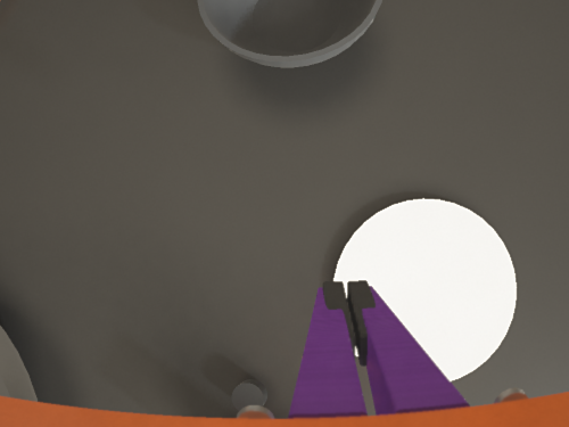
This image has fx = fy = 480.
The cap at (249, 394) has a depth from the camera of 8.6 inches.
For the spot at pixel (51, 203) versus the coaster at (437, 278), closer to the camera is the coaster at (437, 278).
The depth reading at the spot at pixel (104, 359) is 9.5 inches.
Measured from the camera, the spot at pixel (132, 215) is 10.0 inches away.
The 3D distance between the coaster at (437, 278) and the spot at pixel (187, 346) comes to 5.1 inches.
